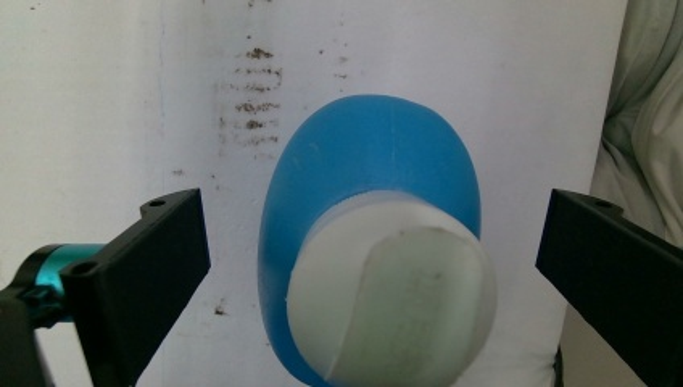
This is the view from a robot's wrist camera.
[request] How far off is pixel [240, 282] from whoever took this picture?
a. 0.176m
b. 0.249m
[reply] b
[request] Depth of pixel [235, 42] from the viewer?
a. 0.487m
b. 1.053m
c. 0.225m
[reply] c
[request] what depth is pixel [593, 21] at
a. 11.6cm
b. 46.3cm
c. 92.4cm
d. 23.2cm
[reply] d
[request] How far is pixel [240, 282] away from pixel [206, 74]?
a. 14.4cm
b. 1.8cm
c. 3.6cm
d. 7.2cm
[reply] a
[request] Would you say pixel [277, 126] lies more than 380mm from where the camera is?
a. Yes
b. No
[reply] b
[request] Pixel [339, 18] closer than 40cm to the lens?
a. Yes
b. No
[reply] a
